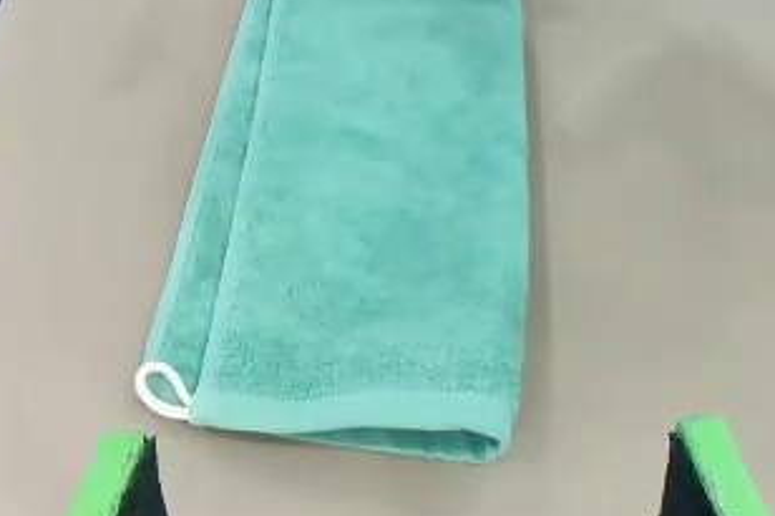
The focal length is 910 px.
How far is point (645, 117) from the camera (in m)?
0.542
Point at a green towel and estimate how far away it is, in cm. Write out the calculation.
Pixel: (345, 293)
Opposite edges: (200, 162), (527, 207)
Span in the image = sqrt((527 - 200)**2 + (207 - 162)**2) = 330 px
Physical span ~ 17.8 cm
Distance = focal length * physical span / span in the image = 910 * 17.8 / 330 = 49.1 cm
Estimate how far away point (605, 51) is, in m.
0.572
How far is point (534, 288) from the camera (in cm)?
46.3
